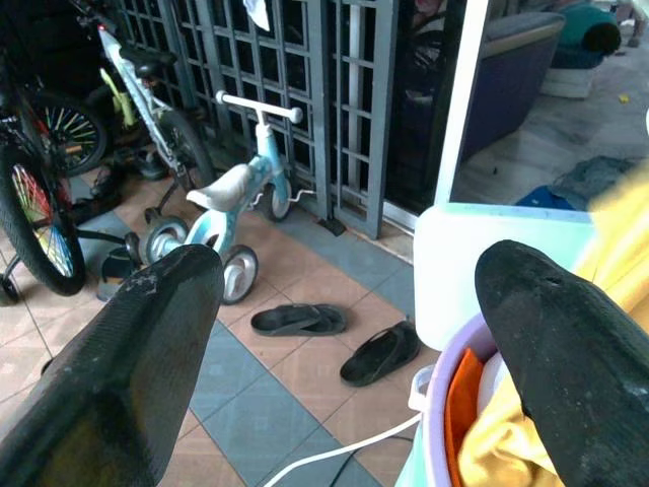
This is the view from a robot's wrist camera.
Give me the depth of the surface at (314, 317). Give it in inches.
Looks like 41.0 in.

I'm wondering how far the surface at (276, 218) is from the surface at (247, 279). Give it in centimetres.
That's roughly 30.4 cm.

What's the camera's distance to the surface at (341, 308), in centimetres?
Estimated at 109.9 cm.

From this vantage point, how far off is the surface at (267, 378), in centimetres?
Its depth is about 96.3 cm.

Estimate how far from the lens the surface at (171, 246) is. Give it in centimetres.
It's roughly 117.9 cm from the lens.

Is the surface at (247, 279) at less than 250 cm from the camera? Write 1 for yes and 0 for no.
1

